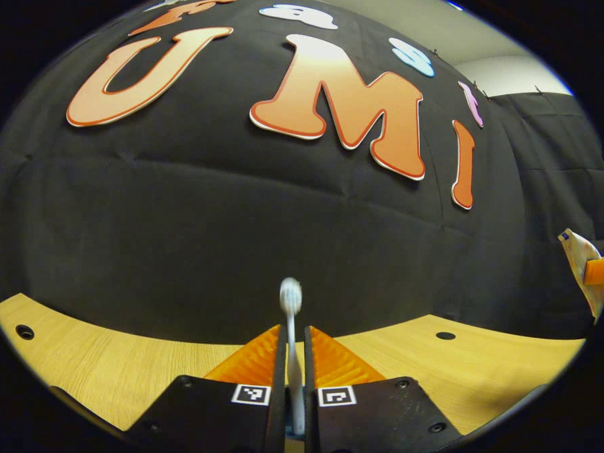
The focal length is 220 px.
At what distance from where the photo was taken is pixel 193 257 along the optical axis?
0.267m

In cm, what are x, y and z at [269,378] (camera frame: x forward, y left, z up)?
(6.8, 1.3, -7.2)

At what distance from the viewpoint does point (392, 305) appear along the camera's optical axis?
0.429 m

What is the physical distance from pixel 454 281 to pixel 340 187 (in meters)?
0.537

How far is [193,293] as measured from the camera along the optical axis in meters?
0.270

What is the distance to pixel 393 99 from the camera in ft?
1.207

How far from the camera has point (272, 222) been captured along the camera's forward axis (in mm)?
304

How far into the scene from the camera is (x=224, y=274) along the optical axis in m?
0.285

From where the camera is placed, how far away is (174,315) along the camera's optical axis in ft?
0.853

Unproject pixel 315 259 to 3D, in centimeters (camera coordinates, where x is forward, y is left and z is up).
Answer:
(33.7, -2.1, -6.0)

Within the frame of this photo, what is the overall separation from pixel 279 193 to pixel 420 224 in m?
0.316

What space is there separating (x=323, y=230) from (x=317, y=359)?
0.259 metres

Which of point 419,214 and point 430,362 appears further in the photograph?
point 419,214

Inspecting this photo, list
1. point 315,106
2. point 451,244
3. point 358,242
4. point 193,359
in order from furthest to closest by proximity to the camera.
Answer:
point 451,244 → point 358,242 → point 315,106 → point 193,359

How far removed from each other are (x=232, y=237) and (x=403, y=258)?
33.9 centimetres

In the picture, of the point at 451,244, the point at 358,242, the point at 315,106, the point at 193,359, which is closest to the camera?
the point at 193,359

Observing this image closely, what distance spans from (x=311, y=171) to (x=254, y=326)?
0.965 ft

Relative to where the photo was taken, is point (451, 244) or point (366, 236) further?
point (451, 244)

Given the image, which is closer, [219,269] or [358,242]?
[219,269]

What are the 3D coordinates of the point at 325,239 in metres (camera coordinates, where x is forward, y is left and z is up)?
(0.340, -0.037, -0.024)

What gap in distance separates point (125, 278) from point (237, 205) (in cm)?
21.2

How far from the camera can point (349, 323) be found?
389 mm

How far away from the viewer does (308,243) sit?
0.330 m
